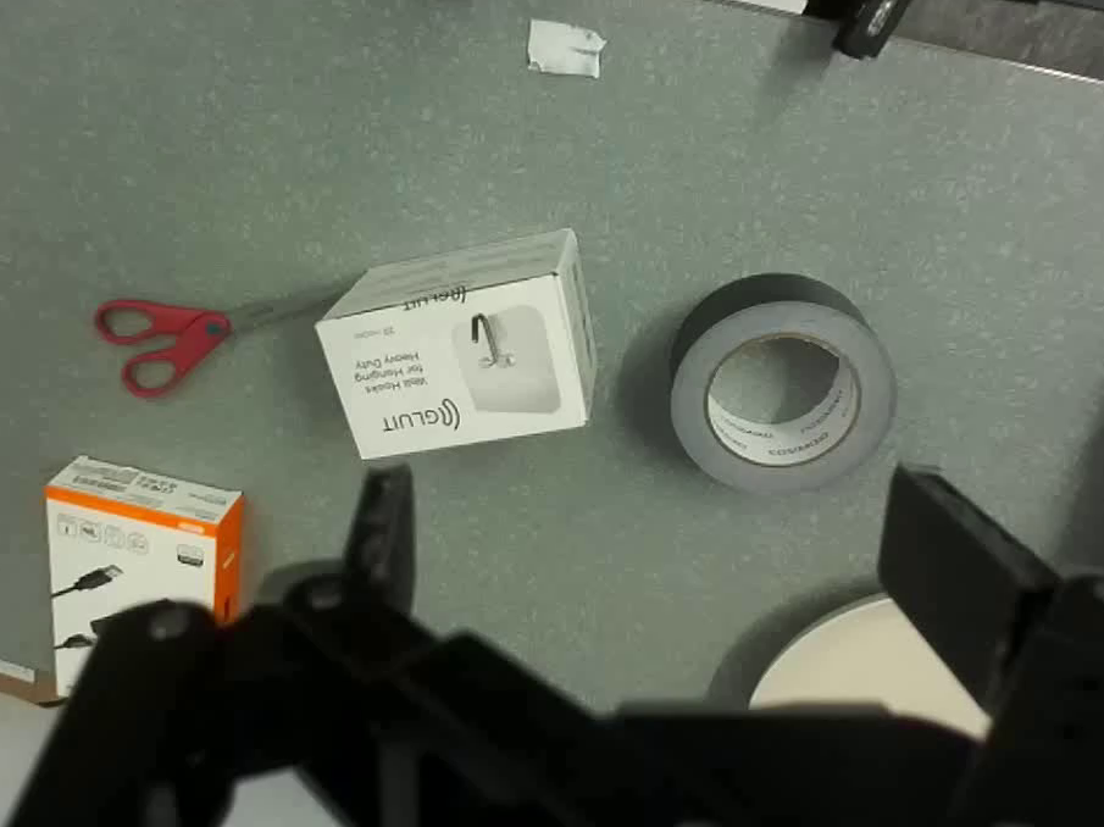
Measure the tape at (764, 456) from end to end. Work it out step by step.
Real size ≈ 11.4 cm
Opposite edges: (672, 384), (894, 384)
Size in the image = 894 - 672 = 222 px
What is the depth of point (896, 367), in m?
0.52
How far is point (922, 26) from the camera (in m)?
0.45
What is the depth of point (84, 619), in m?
0.68
